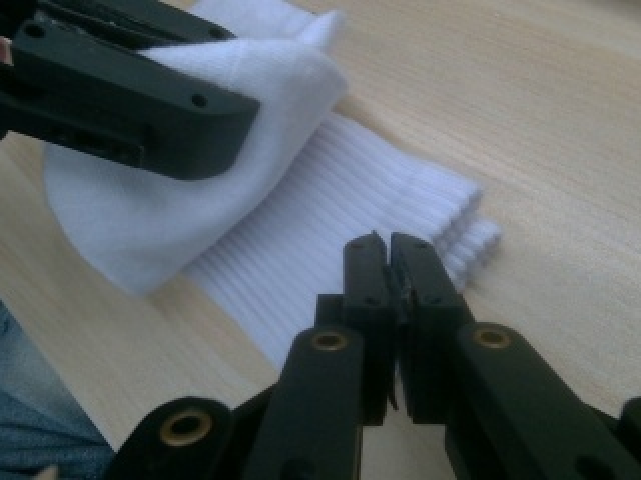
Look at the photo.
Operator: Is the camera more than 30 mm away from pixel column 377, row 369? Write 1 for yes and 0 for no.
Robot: 1
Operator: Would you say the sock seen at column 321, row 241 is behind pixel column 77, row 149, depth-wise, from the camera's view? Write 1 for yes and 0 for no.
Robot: 1
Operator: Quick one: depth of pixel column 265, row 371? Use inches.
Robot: Around 5.1 in
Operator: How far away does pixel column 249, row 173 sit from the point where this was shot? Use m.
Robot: Around 0.103 m
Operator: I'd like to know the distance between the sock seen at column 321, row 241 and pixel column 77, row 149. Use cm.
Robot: Around 5.9 cm
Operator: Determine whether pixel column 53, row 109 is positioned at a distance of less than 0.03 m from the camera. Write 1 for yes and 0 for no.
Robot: 0
